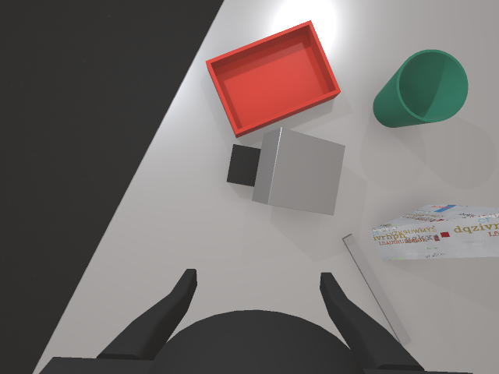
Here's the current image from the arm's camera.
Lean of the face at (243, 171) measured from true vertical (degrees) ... 90
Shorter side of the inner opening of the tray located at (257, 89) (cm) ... 9
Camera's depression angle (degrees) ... 88
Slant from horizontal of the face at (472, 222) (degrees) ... 53
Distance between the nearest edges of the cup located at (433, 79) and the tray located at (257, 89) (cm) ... 5
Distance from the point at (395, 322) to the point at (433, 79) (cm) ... 33
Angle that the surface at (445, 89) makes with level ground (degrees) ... 81
